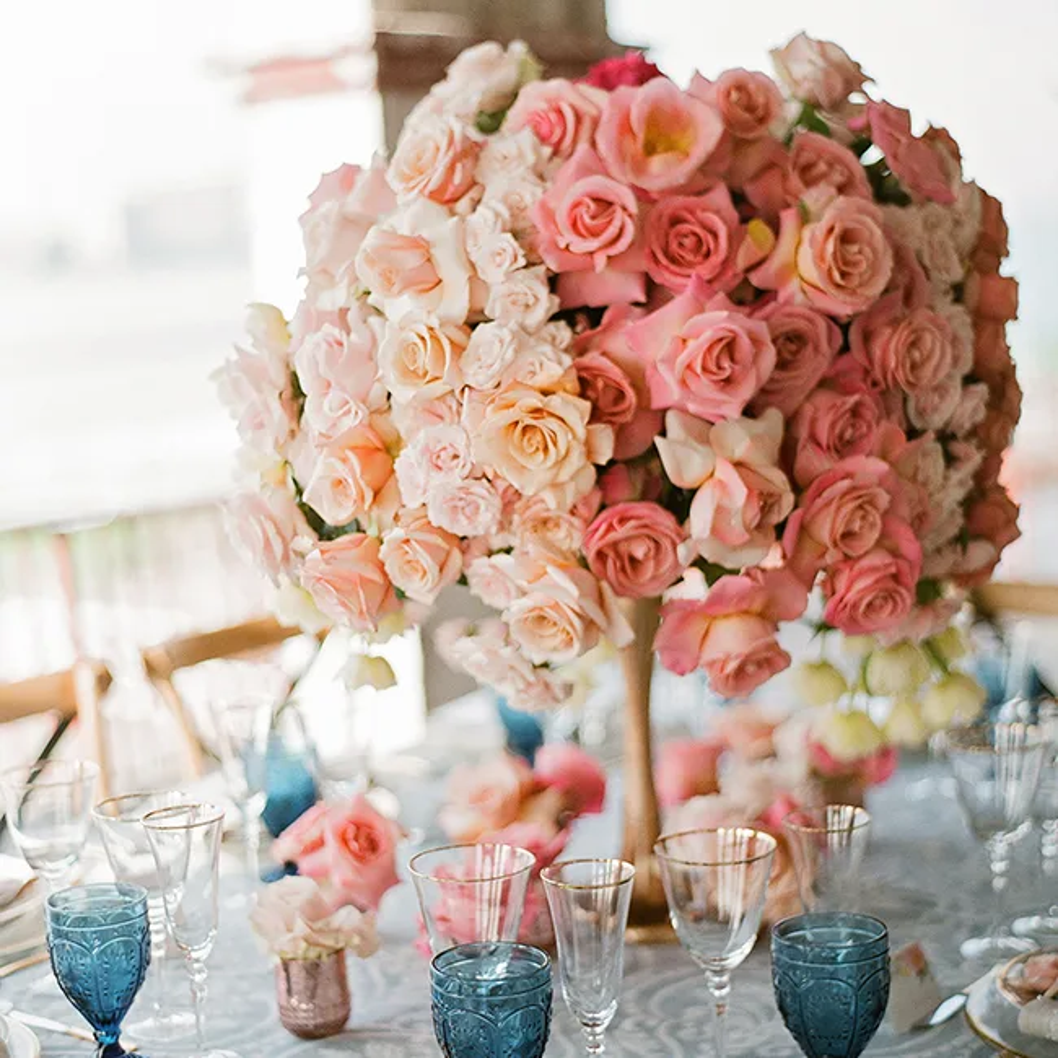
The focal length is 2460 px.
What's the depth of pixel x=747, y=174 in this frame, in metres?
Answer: Its depth is about 2.04 m.
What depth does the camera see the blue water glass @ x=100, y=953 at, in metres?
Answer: I'd estimate 1.85 m.
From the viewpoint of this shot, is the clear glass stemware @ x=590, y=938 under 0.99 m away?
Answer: No
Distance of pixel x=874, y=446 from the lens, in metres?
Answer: 2.01 m.
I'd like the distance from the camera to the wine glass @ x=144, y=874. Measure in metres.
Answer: About 1.98 m from the camera.
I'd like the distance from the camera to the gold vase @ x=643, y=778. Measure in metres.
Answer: Somewhere near 2.24 m.
